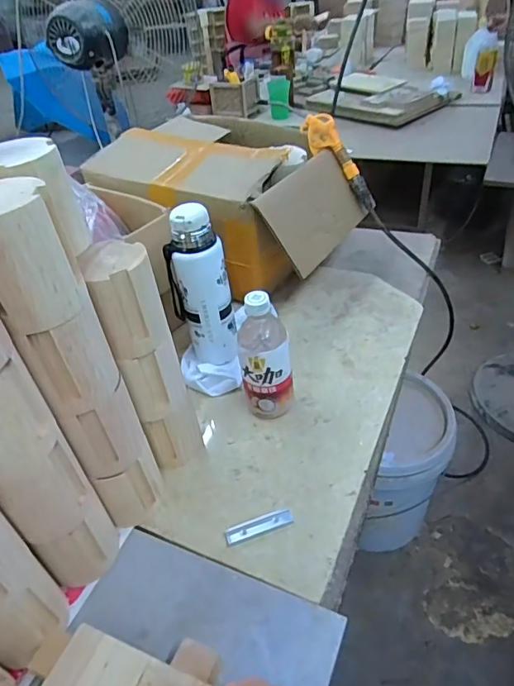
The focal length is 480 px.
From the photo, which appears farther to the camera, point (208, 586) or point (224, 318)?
point (224, 318)

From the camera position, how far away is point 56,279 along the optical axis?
1.226 feet

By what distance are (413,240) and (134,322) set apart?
2.513ft

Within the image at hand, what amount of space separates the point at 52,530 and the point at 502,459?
1335 mm

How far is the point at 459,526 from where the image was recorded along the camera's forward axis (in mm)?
1276

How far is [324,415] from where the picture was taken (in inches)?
26.55

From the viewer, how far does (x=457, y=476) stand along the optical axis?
1.385 metres

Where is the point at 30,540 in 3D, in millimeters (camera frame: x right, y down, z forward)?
(-213, 186, 454)

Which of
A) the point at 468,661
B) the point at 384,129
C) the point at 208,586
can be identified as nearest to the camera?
the point at 208,586

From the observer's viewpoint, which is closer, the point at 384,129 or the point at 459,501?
the point at 459,501

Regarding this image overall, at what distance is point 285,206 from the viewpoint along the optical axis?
0.752m

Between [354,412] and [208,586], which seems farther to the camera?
[354,412]

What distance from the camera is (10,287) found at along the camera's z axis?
357 mm

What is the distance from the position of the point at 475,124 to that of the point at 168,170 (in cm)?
129.8

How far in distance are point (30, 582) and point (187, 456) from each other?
0.234m

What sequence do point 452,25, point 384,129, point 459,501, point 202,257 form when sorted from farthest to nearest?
point 452,25, point 384,129, point 459,501, point 202,257

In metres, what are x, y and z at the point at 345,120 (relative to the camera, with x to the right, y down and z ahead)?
(0.340, -0.854, 1.847)

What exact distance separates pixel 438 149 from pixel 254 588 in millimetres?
1692

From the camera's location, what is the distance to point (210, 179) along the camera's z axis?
0.817 metres

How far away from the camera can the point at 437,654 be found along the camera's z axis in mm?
1052

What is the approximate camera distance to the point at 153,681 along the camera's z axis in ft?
1.378

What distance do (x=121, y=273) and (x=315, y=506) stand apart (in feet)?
1.128

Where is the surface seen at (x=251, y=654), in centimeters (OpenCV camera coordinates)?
(-0.5, 29.7, 46.1)
